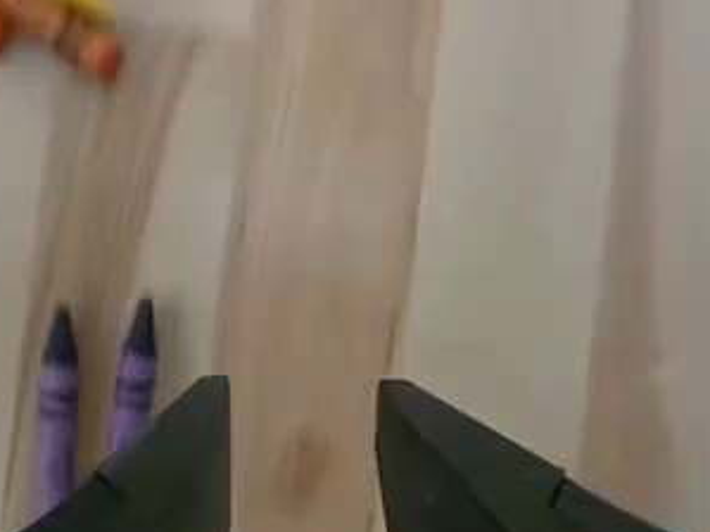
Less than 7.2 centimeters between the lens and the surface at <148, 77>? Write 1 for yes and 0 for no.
0
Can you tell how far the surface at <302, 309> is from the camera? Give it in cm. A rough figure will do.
Roughly 18 centimeters.
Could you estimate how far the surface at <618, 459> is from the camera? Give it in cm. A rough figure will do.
I'd estimate 19 centimeters.
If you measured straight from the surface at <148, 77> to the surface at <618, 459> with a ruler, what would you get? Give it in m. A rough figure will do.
About 0.14 meters apart.
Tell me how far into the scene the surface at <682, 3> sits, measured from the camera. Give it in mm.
Close to 193 millimeters.
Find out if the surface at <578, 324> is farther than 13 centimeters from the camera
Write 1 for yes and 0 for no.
1
